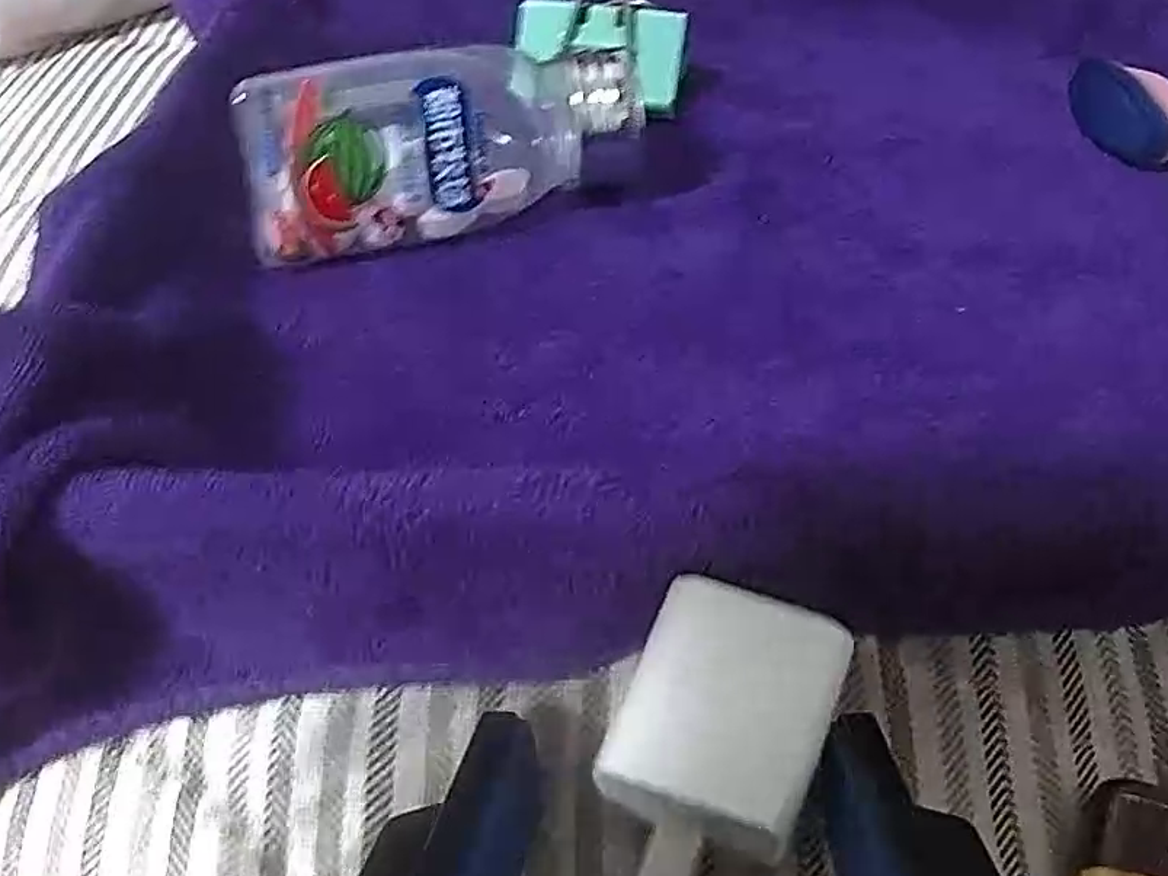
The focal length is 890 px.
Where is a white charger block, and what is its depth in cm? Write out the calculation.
Location: (729, 738)
Edges: (606, 733), (807, 798)
Size in pixels = sqrt((807 - 606)**2 + (798 - 733)**2) = 211 px
Physical size ~ 2.5 cm
Depth = focal length * physical size / size in pixels = 890 * 2.5 / 211 = 10.5 cm
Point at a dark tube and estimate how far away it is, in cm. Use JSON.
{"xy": [1144, 854], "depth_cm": 11.4}
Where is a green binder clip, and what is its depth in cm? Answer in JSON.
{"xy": [605, 29], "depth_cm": 19.6}
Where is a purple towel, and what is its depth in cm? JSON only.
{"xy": [838, 403], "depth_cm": 16.1}
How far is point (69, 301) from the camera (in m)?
0.121
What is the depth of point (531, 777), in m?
0.118
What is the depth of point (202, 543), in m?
0.104
